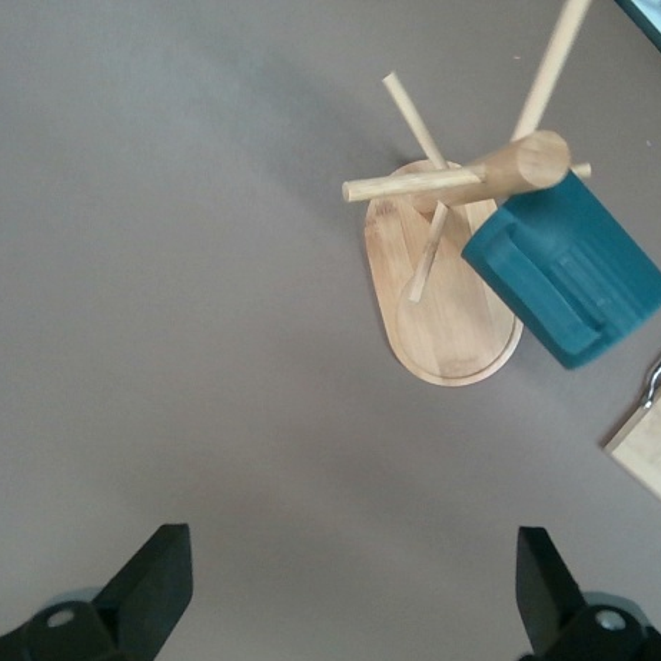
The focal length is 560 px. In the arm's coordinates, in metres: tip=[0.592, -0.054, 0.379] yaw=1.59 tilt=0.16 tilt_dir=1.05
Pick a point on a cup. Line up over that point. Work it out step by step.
Cup: pixel (568, 263)
Where the gripper would land: (321, 347)
Offset right in the picture: about 0.124 m
Offset up in the picture: about 0.082 m
Picture right, in the arm's axes = (cos(yaw), sin(yaw)) = (cos(1.59), sin(1.59)) = (-0.019, 1.000)
Picture up, in the arm's axes = (-sin(yaw), cos(yaw)) = (-1.000, -0.019)
Move = offset right * picture right + offset up * picture up = 0.124 * (-0.019, 1.000) + 0.082 * (-1.000, -0.019) = (-0.084, 0.122) m
Target = tip + move = (0.592, -0.054) + (-0.084, 0.122) = (0.508, 0.068) m
Length of the move = sqrt((-0.084)^2 + 0.122^2) = 0.148 m
Lined up already (within 0.02 m)? 0.148 >= 0.02, so no
